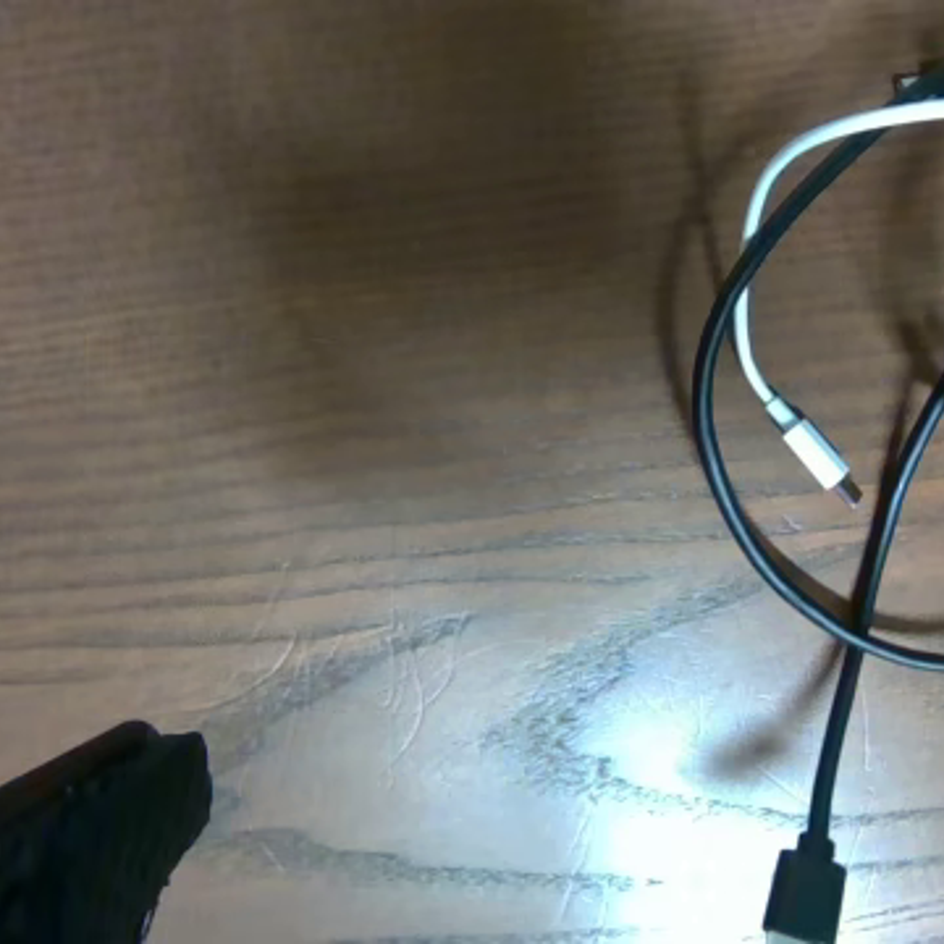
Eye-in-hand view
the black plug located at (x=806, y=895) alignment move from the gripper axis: Right: 5.0cm, down: 10.3cm.
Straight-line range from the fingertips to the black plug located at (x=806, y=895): 13.2cm.
